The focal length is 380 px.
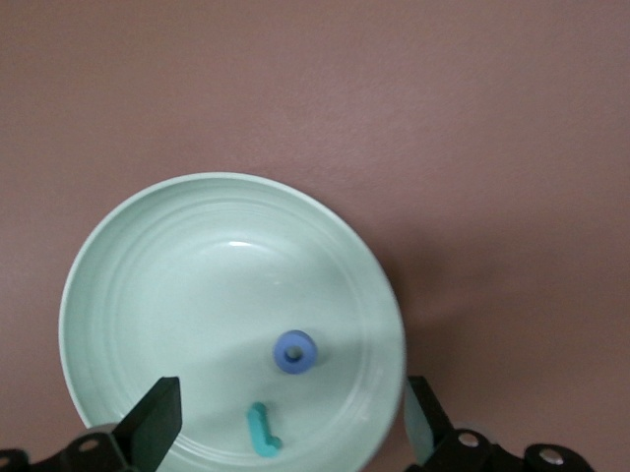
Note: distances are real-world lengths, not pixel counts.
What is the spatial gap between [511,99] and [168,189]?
0.191 m

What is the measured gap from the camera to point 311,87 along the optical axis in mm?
216

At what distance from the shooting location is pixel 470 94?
8.13 inches

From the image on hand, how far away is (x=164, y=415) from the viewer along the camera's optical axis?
134 millimetres

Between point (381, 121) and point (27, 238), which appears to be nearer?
point (381, 121)

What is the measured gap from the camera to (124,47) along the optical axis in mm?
226

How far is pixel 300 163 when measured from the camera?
221 mm

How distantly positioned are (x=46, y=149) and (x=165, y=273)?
0.110 m

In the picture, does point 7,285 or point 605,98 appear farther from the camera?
point 7,285

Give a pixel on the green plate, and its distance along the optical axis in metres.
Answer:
[109,256], 0.223 metres

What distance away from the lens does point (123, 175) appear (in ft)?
0.768

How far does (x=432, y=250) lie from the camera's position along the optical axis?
21.7cm

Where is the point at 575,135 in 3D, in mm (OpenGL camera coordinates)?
(138, 56, -203)

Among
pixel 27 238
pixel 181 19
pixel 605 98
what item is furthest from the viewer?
pixel 27 238

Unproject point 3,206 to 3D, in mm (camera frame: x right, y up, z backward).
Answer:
(-204, 22, -245)

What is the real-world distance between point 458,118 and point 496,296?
10.2 cm

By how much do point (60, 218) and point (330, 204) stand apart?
0.173 metres

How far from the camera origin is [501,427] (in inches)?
8.76
